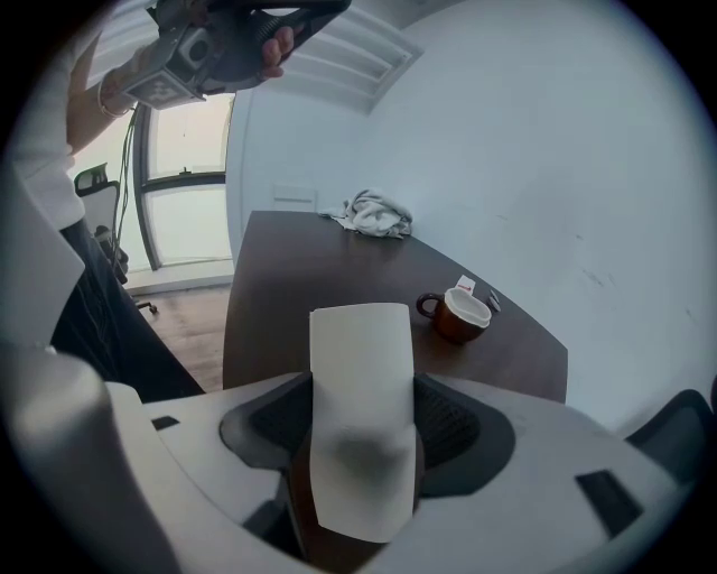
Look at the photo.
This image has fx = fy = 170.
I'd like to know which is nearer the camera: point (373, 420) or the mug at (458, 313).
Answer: point (373, 420)
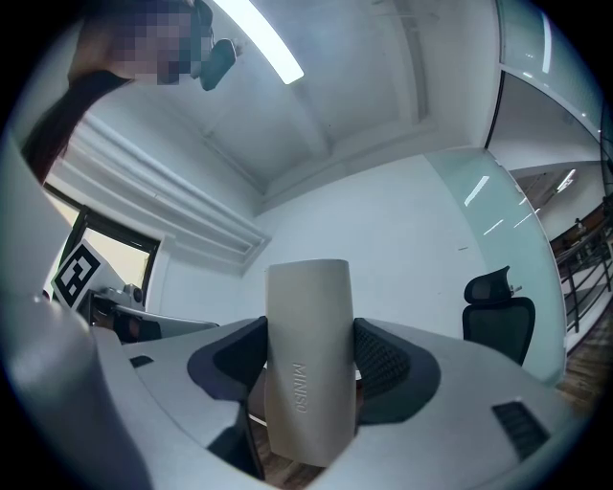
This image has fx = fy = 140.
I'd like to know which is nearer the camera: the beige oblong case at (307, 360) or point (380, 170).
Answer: the beige oblong case at (307, 360)
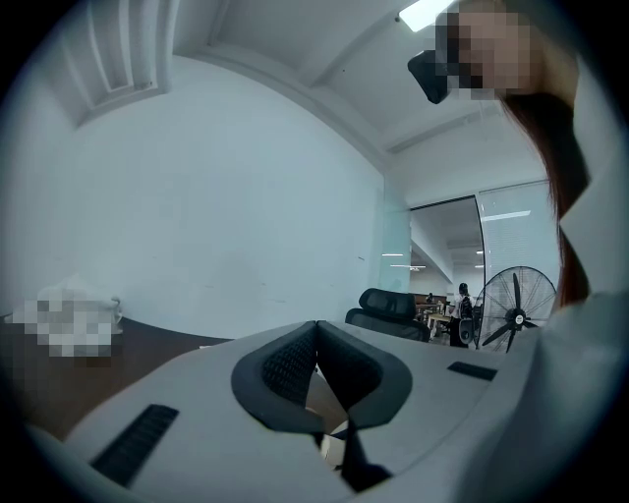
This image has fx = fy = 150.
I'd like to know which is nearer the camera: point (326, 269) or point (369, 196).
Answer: point (326, 269)
